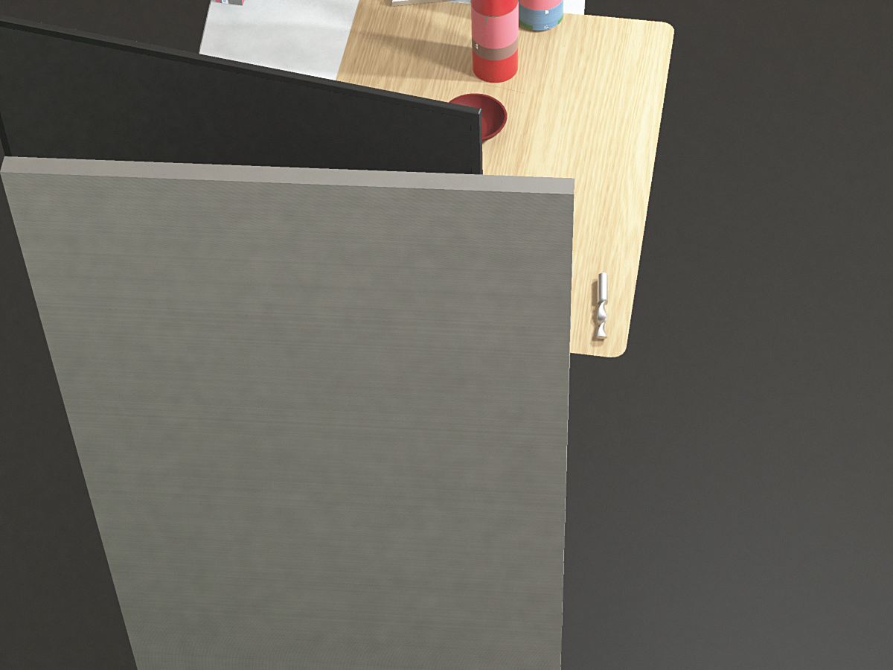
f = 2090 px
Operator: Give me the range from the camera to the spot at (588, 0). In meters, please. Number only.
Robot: 3.92
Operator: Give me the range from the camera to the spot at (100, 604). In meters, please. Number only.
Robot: 3.10
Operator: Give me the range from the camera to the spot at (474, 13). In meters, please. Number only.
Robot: 2.65
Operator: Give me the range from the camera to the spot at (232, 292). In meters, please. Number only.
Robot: 2.03
